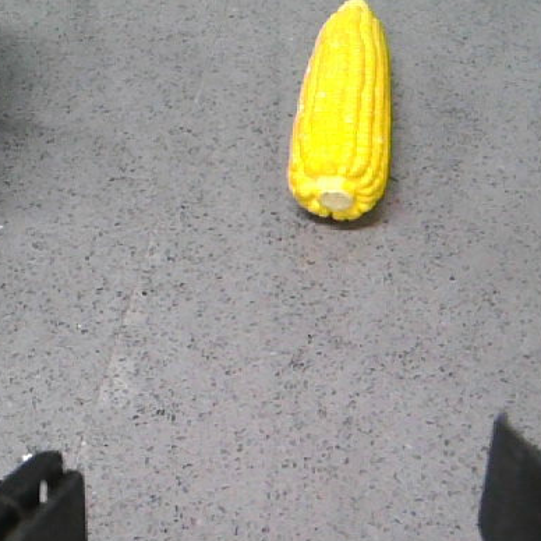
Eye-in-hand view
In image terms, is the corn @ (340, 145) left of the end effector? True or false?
False.
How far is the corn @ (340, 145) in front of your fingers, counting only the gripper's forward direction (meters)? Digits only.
0.249
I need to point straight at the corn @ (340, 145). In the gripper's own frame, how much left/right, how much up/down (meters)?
right by 0.032, up by 0.026
